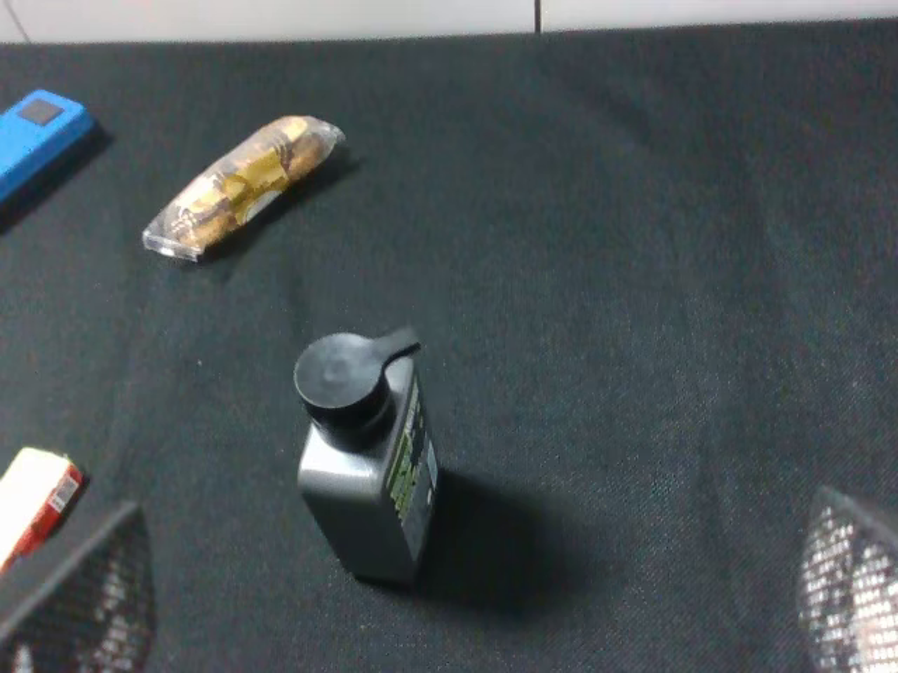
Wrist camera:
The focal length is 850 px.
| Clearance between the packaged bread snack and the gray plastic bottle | 20.3 cm |
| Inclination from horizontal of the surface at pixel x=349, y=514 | 89° |
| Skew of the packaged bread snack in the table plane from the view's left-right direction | 41° |
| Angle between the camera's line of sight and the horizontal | 53° |
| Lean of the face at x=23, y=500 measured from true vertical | 89° |
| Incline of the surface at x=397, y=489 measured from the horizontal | 89° |
